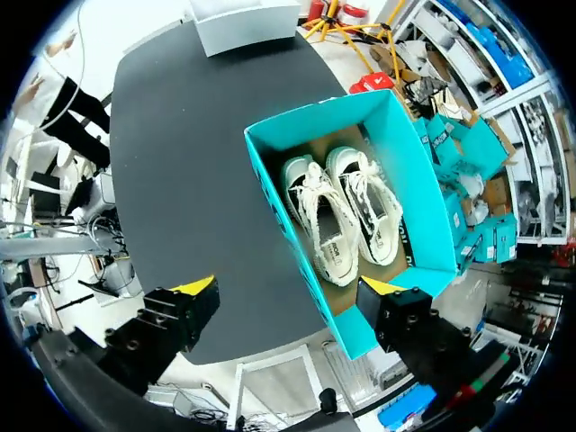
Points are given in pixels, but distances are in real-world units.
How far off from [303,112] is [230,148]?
0.645ft

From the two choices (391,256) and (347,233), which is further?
(391,256)

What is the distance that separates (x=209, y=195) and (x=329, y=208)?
24.5 cm

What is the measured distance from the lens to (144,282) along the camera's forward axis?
34.0cm

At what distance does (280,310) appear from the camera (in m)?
0.377

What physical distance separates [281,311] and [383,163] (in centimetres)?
40.4

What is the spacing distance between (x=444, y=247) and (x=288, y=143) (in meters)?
0.383

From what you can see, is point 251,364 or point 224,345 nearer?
point 224,345

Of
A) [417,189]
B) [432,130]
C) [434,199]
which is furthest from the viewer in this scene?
[432,130]

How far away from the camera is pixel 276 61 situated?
0.404 metres

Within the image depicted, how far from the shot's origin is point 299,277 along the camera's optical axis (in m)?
0.385

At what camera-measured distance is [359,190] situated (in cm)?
31.5

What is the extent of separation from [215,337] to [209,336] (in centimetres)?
1.6

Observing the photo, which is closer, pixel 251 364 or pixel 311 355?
pixel 251 364

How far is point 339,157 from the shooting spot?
35.0 cm

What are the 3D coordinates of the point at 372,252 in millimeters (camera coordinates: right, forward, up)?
(165, 349, -76)

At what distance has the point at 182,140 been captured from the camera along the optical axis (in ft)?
1.203

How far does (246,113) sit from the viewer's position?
1.273 ft

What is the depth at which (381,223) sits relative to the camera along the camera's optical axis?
1.213 ft

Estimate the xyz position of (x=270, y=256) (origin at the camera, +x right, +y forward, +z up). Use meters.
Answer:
(-0.040, 0.380, -0.085)

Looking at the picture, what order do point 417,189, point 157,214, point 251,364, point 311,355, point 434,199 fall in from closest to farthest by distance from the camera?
point 434,199 → point 417,189 → point 157,214 → point 251,364 → point 311,355

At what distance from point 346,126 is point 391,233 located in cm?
26.1

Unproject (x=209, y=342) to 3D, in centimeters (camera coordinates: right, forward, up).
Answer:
(-19.6, 35.2, -31.1)
